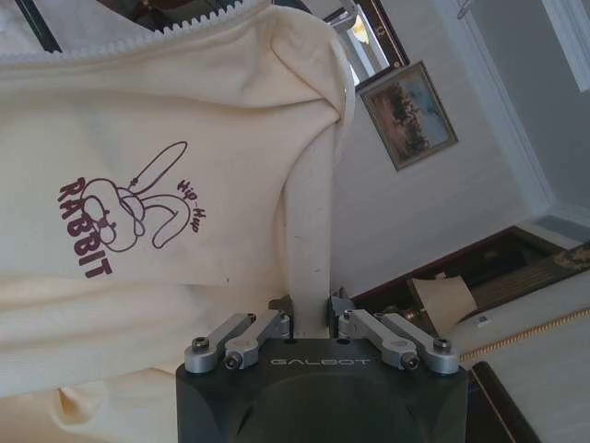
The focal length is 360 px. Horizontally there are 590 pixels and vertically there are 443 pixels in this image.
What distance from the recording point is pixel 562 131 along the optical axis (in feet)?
8.723

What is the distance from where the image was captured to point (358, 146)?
347.2cm

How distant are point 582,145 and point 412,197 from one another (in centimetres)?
133.9

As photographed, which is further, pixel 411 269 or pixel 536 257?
pixel 411 269

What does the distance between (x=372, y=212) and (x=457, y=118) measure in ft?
3.786

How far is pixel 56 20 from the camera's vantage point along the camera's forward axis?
0.802 meters

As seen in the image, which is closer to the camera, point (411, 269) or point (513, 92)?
point (513, 92)

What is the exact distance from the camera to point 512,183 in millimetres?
3325

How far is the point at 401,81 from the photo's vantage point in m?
3.287

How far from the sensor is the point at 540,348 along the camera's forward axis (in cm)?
185.1

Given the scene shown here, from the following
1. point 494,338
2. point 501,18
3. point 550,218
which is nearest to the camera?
point 494,338

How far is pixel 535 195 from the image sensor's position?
3313mm

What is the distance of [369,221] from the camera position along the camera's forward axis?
11.811 ft

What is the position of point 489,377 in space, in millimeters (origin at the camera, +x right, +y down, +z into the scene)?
(977, 753, 1750)

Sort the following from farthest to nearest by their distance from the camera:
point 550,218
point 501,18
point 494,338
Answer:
point 550,218 → point 501,18 → point 494,338

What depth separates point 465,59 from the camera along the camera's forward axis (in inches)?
125.34

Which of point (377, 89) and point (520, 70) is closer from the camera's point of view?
point (520, 70)

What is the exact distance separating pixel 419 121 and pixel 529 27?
3.511 ft

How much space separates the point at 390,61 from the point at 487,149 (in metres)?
1.206

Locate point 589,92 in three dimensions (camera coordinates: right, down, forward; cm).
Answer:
(186.7, -82.1, 223.1)

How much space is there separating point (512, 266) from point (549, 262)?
0.828 m

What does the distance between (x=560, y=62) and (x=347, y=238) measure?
7.065 ft

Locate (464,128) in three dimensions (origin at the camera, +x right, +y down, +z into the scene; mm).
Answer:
(1597, -879, 3296)
